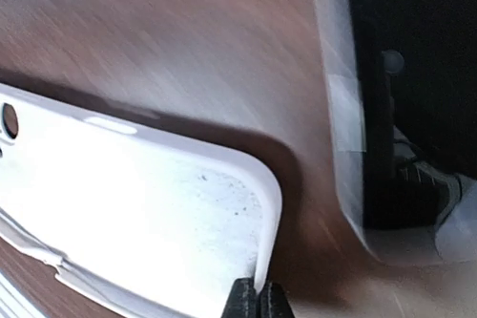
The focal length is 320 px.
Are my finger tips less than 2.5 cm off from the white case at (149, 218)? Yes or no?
No.
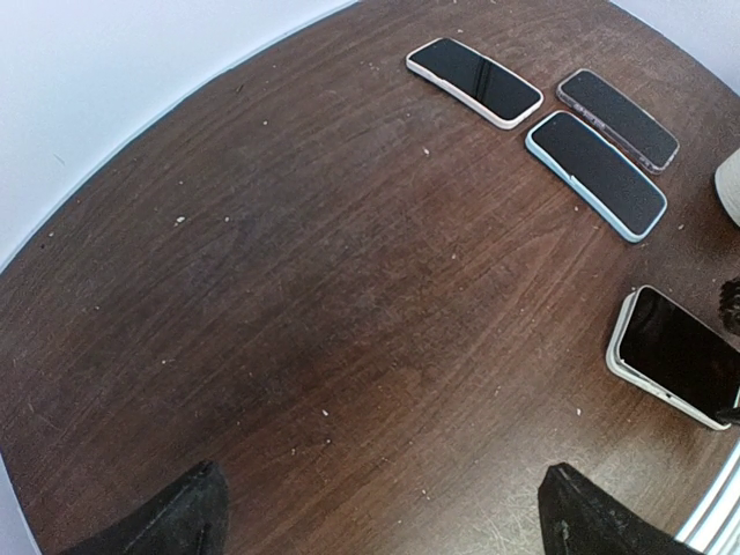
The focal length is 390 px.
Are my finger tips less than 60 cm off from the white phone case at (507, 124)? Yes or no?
Yes.
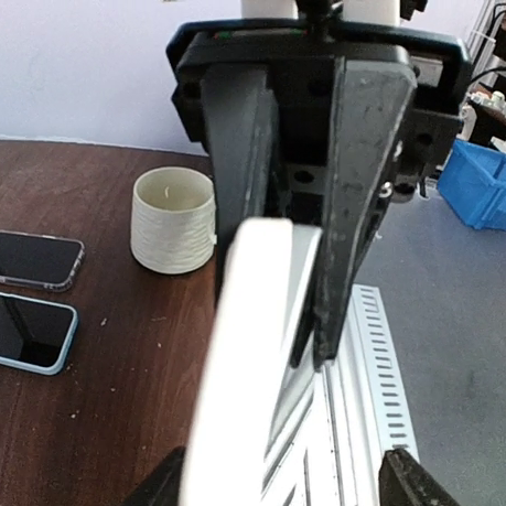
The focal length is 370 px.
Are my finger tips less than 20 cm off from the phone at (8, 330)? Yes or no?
No.
